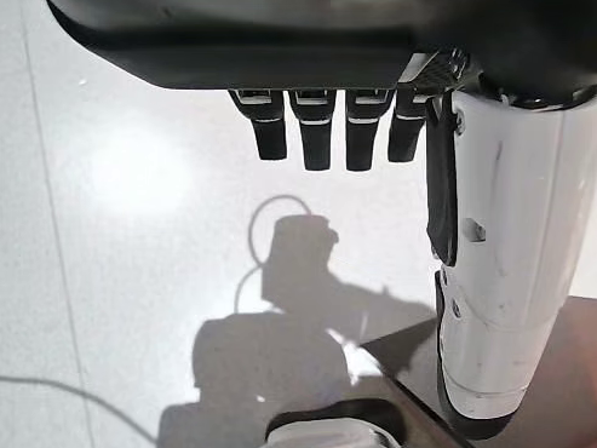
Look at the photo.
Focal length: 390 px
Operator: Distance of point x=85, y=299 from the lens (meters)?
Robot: Looks like 0.553 m.
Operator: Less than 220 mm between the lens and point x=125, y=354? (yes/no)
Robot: no
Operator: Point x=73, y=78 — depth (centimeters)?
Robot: Roughly 61.0 cm.
